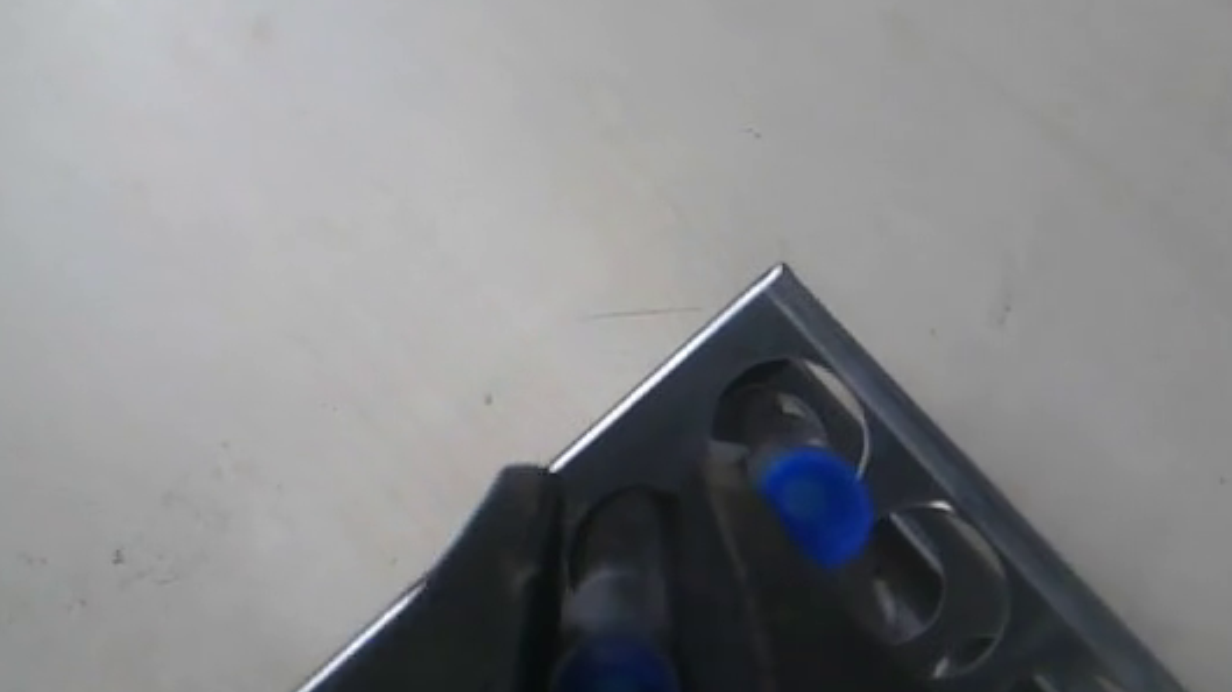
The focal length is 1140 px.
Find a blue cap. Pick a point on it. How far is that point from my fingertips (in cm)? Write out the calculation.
Where the fingertips would meet: at (622, 546), depth ≈ 12.0 cm
Blue cap: at (813, 488), depth ≈ 11.7 cm
Ahead = object depth - fingertip depth = 11.7 - 12.0 = -0.3 cm
Right of the fingertips ≈ 2.0 cm
Down from the fingertips ≈ -0.7 cm
Total distance = √(ahead² + right² + down²) = √((-0.3)² + 2.0² + (-0.7)²) = 2.1 cm
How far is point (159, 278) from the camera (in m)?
0.246
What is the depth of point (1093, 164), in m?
0.237
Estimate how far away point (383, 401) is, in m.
0.237
